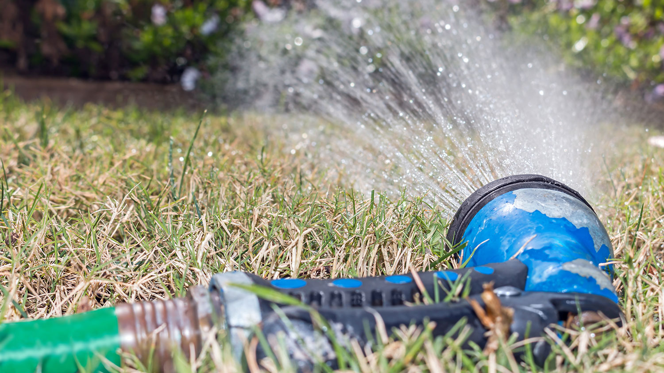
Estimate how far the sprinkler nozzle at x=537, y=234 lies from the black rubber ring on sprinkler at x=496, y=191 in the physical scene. Approximately 2.9cm.
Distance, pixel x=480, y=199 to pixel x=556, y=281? Approximately 5.3cm.
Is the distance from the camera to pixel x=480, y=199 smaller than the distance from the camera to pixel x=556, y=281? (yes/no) No.
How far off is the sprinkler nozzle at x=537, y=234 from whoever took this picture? Approximately 27.2cm.
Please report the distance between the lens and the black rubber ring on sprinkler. Approximately 29.6cm.
